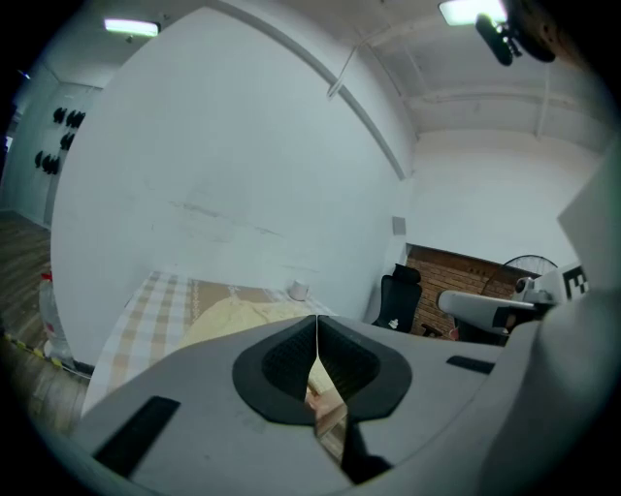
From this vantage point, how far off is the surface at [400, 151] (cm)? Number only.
127

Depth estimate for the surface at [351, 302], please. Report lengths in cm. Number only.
129

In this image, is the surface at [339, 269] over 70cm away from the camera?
yes

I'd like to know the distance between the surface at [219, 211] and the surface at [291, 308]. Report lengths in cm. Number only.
51

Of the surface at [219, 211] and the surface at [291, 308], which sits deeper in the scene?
surface at [291, 308]

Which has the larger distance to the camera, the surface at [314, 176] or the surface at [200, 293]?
surface at [314, 176]

